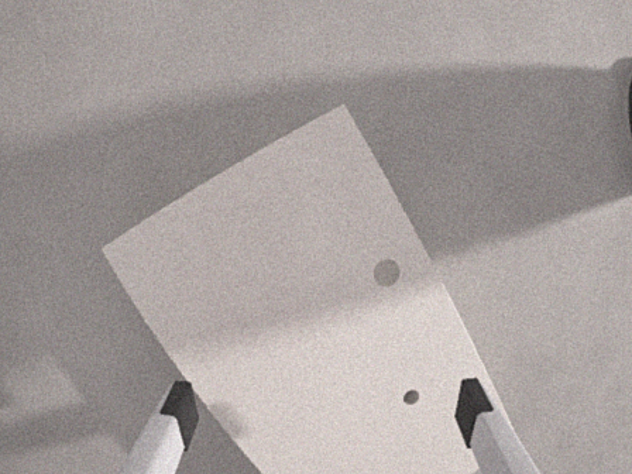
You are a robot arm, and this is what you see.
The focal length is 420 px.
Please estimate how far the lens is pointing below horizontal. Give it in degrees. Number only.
80
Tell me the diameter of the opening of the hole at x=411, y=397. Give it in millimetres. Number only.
7
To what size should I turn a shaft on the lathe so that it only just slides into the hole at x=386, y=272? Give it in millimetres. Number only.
10
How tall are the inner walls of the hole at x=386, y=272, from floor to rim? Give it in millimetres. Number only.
5
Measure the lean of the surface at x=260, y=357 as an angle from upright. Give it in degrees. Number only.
90
